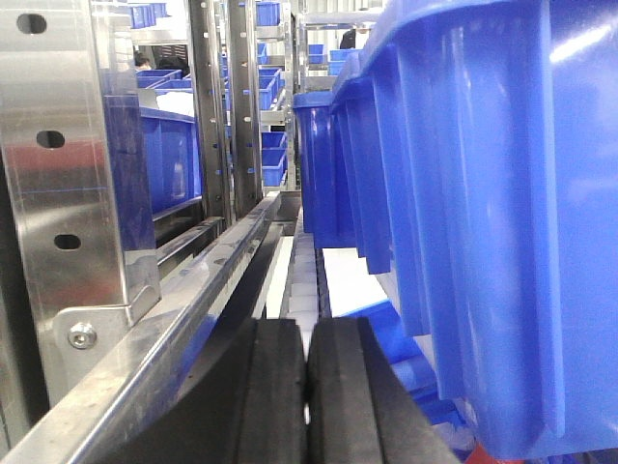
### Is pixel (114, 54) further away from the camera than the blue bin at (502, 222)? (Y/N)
Y.

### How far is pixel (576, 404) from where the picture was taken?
0.174 metres.

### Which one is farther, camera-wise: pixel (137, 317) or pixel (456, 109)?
Pixel (137, 317).

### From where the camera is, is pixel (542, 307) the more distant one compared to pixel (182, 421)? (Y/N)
Y.

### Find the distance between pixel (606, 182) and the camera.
0.157 metres.

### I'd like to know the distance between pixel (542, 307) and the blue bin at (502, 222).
0.031 metres.

